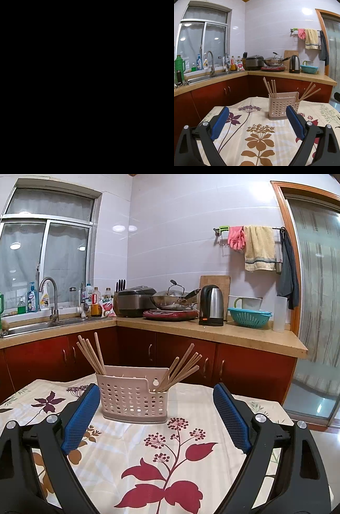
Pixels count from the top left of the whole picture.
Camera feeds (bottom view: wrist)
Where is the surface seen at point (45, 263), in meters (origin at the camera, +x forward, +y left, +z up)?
(1.074, 1.200, 0.797)

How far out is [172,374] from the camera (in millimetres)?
367

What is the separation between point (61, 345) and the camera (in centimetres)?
78.1

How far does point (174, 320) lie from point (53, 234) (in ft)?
5.127

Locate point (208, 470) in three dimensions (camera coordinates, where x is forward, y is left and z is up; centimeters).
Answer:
(25.8, -8.8, -26.8)

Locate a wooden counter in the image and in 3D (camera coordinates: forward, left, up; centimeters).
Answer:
(209, 331), at (74.4, -18.7, 5.9)

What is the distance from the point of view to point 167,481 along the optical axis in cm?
23.4

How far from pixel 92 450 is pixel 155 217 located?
76.48 inches

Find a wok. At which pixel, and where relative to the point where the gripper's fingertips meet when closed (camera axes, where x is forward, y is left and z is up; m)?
(172,299), offset (0.920, -0.031, 0.329)

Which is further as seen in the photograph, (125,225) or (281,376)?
(125,225)

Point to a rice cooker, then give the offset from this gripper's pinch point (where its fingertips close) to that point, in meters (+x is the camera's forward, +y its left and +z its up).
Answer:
(134,301), offset (1.042, 0.252, 0.359)

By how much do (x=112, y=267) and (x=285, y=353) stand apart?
1756mm

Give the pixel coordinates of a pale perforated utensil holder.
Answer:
(134, 398)

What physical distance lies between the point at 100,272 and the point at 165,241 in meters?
0.746

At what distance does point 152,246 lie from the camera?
1.461m

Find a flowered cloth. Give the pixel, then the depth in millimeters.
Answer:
(157,449), 321 millimeters

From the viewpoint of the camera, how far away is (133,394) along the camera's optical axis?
37.9cm

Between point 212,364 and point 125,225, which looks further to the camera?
point 125,225

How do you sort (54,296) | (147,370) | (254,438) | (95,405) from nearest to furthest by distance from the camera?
(254,438) → (95,405) → (147,370) → (54,296)

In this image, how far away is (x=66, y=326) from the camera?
31.64 inches

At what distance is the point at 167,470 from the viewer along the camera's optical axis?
0.261 meters

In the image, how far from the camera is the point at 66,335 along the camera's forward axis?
796 mm

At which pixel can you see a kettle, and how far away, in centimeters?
[212,305], 85.0 centimeters
